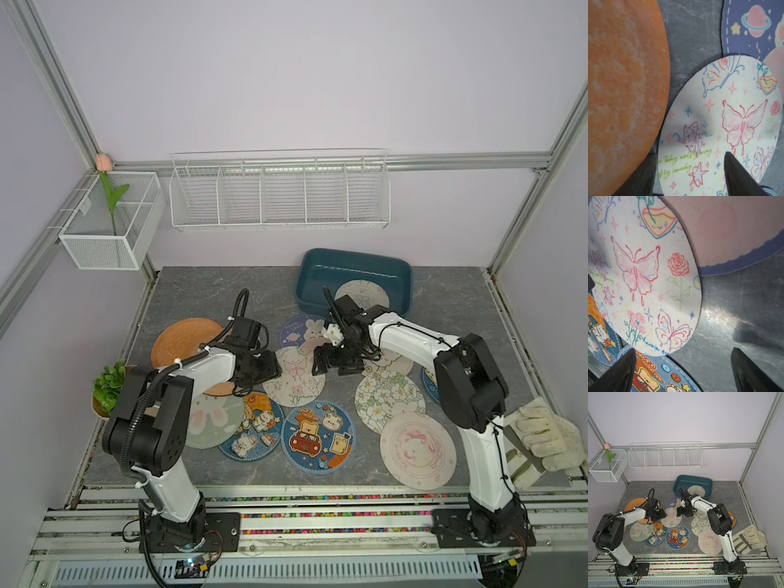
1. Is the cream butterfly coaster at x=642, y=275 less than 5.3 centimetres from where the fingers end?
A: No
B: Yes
A
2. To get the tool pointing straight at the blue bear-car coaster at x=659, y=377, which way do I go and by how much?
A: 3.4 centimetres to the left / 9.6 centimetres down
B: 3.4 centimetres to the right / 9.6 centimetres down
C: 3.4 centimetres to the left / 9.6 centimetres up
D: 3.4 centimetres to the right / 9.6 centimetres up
A
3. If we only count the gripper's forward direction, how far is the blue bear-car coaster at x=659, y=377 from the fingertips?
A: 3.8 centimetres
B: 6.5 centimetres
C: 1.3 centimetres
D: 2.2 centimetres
A
